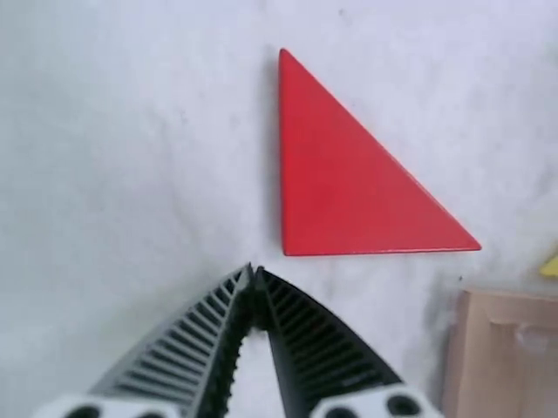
The range from the camera to the red triangle near (349,183) is 12.7 cm.
The camera's distance to the point at (84,163) comes out to 12.7 cm.
Seen from the camera, the point at (137,320) lies at a depth of 12.8 cm.
The camera's distance to the point at (125,17) comes out to 12.9 cm.
